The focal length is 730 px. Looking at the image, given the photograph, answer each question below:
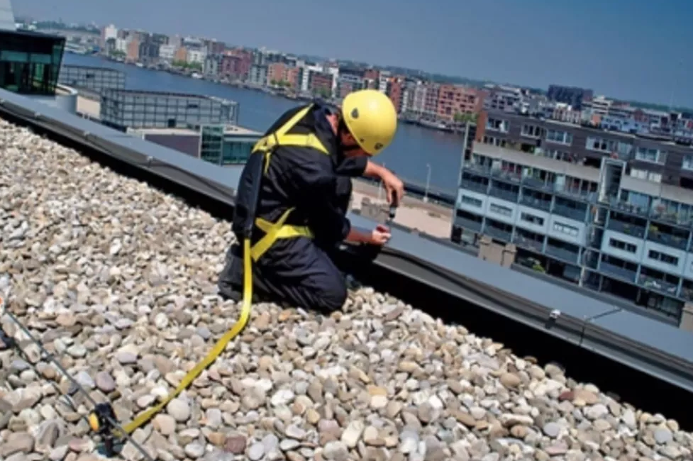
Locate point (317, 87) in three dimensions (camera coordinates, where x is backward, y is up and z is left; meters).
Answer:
(-60.91, 12.04, 2.45)

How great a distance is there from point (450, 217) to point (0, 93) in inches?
1192

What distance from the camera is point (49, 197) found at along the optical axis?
4667 millimetres

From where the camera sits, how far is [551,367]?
2.88 meters

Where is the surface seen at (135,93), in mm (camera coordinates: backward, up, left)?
(-20298, 3873, 5945)

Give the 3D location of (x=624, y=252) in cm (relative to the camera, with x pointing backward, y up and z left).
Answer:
(-2926, -89, -1108)

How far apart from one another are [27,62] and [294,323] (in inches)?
577

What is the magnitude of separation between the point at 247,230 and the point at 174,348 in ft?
2.06

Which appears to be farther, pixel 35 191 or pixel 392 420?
pixel 35 191

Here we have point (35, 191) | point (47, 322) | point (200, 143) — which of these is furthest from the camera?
point (200, 143)

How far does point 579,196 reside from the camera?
31.9m

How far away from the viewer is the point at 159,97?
2075 cm

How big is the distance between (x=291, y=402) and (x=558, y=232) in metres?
31.2

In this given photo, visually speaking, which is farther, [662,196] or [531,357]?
[662,196]

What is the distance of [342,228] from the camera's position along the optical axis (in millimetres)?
3284

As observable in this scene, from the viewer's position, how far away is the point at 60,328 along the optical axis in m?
2.75

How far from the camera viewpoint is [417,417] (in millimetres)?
2467

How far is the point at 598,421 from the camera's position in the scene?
8.42ft

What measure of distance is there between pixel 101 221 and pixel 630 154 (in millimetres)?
29852

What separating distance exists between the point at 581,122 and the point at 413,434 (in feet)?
127

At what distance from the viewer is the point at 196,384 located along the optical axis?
2.50m

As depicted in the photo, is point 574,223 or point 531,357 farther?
point 574,223

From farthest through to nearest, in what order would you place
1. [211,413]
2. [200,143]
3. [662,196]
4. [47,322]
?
[662,196], [200,143], [47,322], [211,413]
